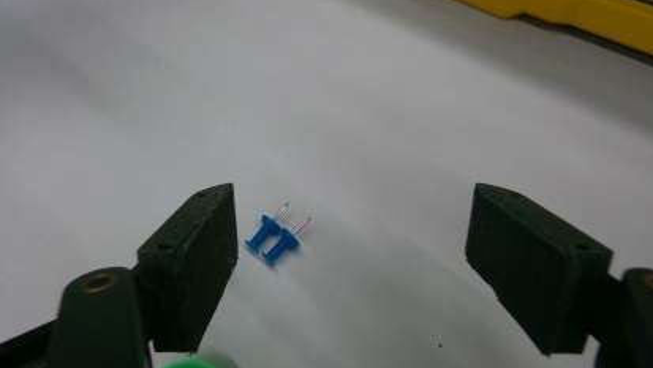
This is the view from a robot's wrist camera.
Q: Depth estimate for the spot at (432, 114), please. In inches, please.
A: 6.5 in.
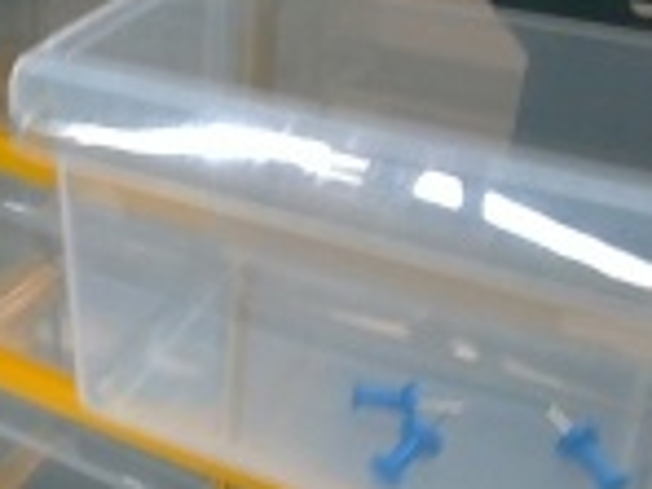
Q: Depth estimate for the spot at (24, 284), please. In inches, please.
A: 13.0 in.
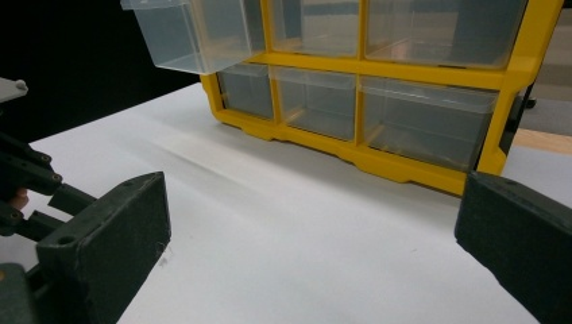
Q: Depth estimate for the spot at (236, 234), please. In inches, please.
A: 10.6 in.
